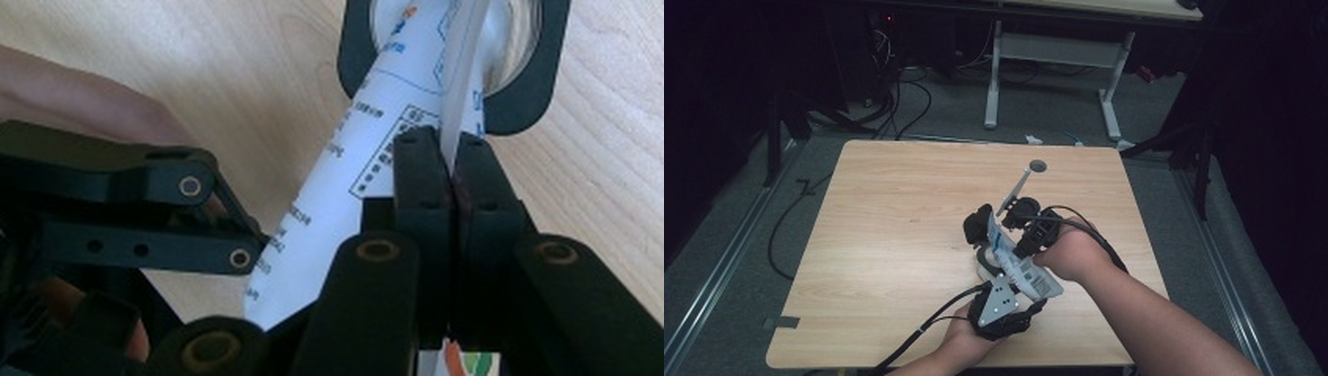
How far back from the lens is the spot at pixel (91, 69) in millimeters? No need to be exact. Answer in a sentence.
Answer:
It's about 267 millimetres away.
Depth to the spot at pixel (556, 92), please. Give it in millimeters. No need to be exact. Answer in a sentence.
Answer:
It's roughly 238 millimetres from the lens.
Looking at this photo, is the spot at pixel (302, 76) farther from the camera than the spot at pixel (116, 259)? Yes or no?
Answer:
Yes
